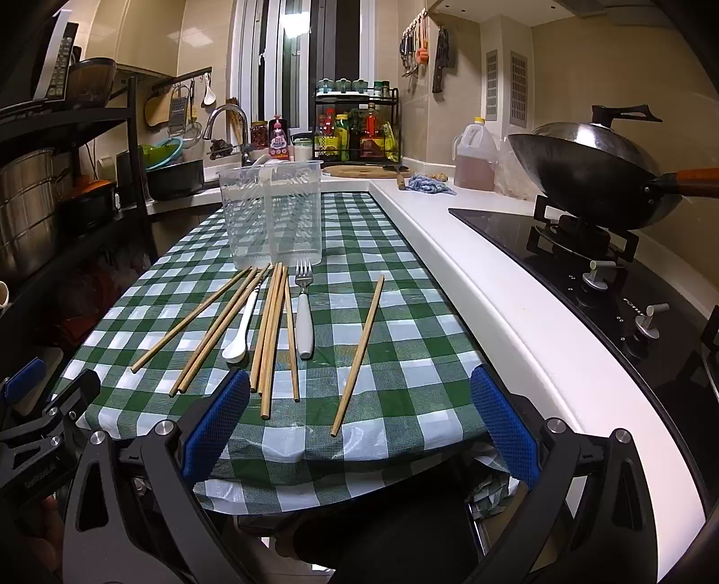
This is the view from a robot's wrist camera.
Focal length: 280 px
A string stretched from the surface at (358, 387) to the surface at (283, 327) would measure 4.5 inches.
The distance between the lens and the surface at (136, 375) is 8.1 inches.
Of the surface at (358, 387) and the surface at (191, 105), the one in front from the camera's view is the surface at (358, 387).
Seen from the camera, of the surface at (356, 169) and the surface at (283, 327) the further one is the surface at (356, 169).
The camera is separated from the surface at (343, 356) by 9.9 inches.
